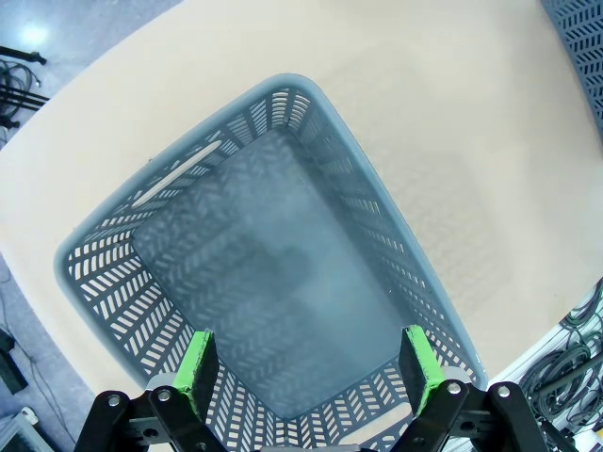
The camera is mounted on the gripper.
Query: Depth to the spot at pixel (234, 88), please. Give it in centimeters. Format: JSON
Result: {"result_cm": 30.9}
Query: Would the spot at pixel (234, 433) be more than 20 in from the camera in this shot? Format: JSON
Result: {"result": false}
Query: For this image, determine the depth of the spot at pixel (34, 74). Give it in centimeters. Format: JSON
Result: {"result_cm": 102.6}
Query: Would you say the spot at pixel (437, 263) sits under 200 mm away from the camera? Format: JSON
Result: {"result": false}
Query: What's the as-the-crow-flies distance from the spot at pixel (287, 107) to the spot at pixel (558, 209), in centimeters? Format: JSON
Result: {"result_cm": 37.6}
